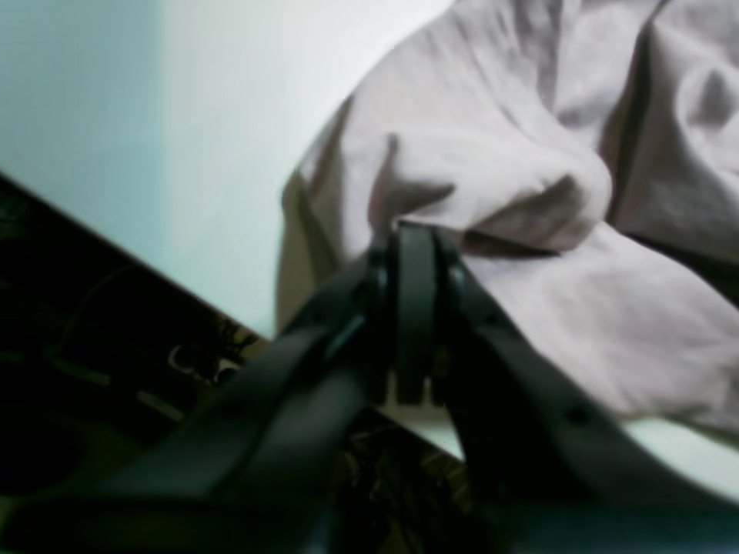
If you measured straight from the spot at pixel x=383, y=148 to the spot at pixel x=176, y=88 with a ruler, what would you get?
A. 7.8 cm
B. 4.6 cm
A
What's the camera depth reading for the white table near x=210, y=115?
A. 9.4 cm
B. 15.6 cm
B
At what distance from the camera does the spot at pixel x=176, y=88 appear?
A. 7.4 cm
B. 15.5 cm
B
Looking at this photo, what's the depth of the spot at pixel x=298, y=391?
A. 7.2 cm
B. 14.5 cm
A
